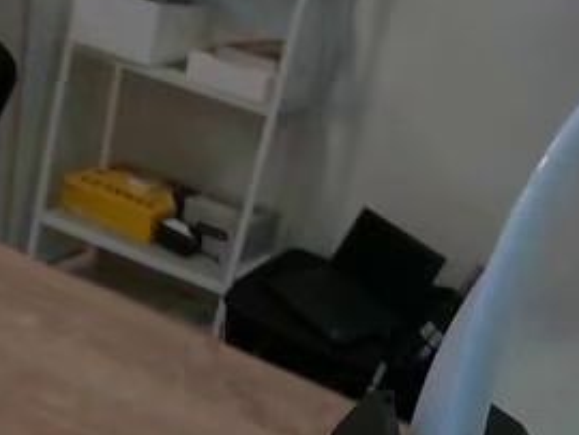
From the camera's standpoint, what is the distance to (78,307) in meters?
0.642

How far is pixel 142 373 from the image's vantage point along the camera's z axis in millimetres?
571

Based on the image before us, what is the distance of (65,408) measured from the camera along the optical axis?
512 mm

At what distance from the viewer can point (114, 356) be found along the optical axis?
0.585 meters

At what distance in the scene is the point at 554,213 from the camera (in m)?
0.076
